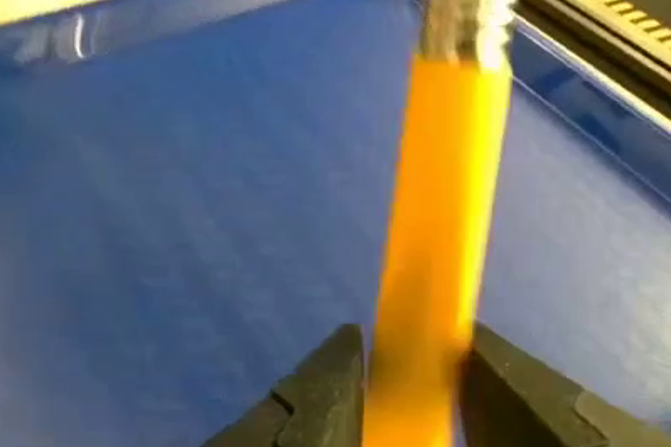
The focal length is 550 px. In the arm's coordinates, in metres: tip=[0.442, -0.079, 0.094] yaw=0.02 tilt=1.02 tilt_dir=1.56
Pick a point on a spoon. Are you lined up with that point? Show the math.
Spoon: at (439, 233)
Going straight down, the gripper lands at: (414, 341)
Error right in the image: about 0.001 m
Error up in the image: about 0.006 m
Image right, in the arm's axes = (cos(yaw), sin(yaw)) = (cos(0.02), sin(0.02)) = (1.000, 0.020)
Image up, in the arm's axes = (-sin(yaw), cos(yaw)) = (-0.020, 1.000)
Move = error right * image right + error up * image up = 0.001 * (1.000, 0.020) + 0.006 * (-0.020, 1.000) = (0.001, 0.006) m
New position = tip + move = (0.442, -0.079) + (0.001, 0.006) = (0.443, -0.073) m
Distance to move = sqrt(0.001^2 + 0.006^2) = 0.006 m
Lined up (within 0.02 m)? 0.006 < 0.02, so yes
